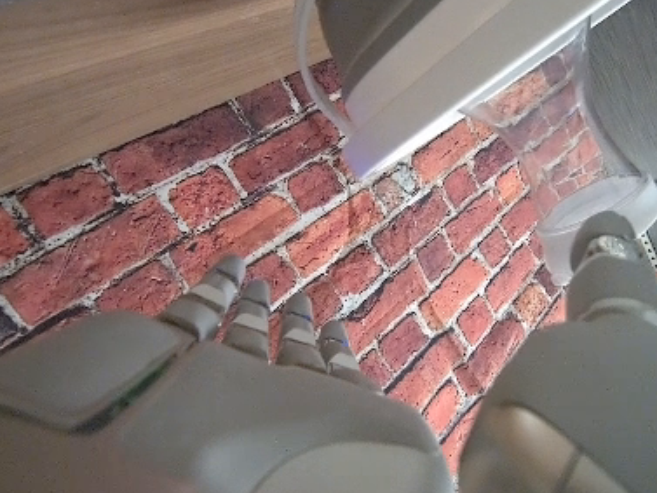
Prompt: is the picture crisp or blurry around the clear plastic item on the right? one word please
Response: blurry

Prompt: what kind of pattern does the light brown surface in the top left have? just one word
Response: woodgrain

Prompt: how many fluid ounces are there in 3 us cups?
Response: there are 24 us fluid ounces in 3 us cups.

Prompt: How much distance separates the camera from the spot seen at x=581, y=112 (inches)?
Response: 8.0 inches

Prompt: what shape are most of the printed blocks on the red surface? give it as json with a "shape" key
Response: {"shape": "rectangle"}

